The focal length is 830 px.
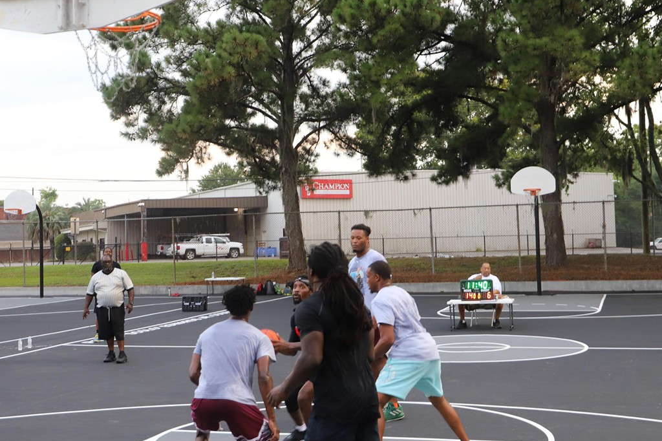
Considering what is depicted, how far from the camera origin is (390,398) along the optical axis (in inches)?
295

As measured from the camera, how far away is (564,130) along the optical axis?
2915cm

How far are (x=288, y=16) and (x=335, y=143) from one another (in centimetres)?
603

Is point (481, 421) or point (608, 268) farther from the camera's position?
point (608, 268)

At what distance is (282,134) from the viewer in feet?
110

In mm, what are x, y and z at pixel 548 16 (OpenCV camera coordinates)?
(6375, -5979, 24430)

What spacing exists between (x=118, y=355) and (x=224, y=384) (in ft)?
29.0

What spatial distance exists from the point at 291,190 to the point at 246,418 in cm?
2776

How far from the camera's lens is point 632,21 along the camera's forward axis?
28466mm

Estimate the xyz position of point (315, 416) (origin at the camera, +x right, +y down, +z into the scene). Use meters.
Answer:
(-0.10, 1.20, 5.14)

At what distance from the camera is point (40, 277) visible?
32.1m

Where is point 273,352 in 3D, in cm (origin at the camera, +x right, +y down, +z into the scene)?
(-45, 102, 651)

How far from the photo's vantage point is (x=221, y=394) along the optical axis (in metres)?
6.16

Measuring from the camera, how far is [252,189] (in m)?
58.7

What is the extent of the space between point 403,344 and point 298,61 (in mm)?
27357

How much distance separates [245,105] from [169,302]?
907 centimetres

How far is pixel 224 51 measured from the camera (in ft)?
93.3

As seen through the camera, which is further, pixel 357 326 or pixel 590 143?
pixel 590 143

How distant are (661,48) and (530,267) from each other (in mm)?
9513

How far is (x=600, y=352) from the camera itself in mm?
13796

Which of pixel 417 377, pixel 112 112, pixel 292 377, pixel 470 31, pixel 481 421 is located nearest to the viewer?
pixel 292 377

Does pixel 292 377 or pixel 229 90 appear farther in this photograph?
pixel 229 90

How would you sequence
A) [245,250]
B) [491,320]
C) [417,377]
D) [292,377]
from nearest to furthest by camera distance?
1. [292,377]
2. [417,377]
3. [491,320]
4. [245,250]
